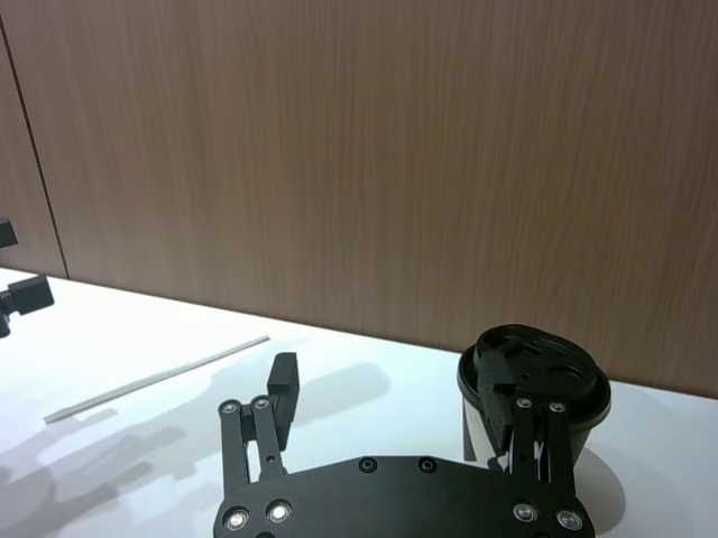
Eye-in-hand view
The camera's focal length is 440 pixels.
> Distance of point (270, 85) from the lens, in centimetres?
About 43.0 centimetres
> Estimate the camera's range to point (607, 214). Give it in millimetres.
About 380 millimetres
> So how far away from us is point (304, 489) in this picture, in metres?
About 0.108 metres
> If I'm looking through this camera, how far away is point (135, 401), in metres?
About 0.392 metres
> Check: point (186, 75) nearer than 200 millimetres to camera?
No
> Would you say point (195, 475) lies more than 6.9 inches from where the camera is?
Yes
